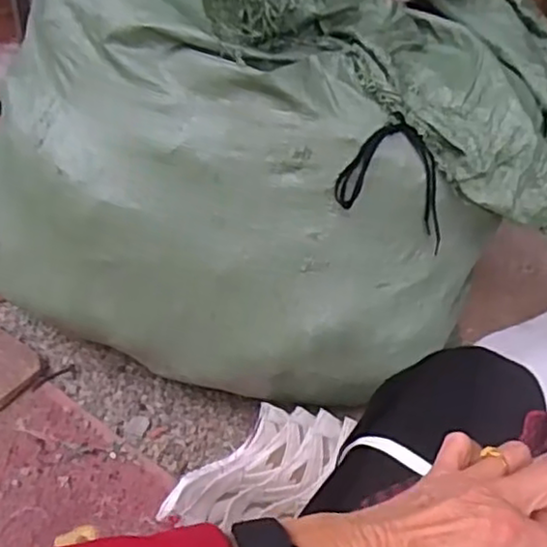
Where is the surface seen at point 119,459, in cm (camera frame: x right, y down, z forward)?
(-20.8, 25.4, 92.6)

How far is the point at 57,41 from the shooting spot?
2.877 feet

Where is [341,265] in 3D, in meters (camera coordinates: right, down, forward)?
(0.081, -0.007, 0.819)

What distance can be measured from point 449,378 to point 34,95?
0.662 m

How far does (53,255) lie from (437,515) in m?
0.670

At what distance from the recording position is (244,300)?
82.6cm

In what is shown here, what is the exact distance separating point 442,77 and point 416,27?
3.94 inches

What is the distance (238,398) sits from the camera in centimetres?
100.9

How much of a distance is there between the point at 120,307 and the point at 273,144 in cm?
27.7

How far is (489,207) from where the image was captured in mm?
764

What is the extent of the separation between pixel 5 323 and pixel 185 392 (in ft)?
0.991

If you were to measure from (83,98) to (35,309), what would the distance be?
10.86 inches

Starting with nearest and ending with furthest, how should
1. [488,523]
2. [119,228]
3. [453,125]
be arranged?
[488,523], [453,125], [119,228]

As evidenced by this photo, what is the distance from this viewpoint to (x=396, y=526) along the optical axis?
0.324 metres

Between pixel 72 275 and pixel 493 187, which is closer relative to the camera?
pixel 493 187

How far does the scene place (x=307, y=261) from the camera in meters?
0.811

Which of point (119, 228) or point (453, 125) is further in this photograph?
point (119, 228)

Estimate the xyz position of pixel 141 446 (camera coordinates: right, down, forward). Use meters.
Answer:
(-0.181, 0.240, 0.944)

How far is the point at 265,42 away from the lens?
793mm

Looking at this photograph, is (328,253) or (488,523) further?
(328,253)

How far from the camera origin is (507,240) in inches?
45.64

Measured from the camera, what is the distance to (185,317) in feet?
2.769

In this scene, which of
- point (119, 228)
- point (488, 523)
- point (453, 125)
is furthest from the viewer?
point (119, 228)
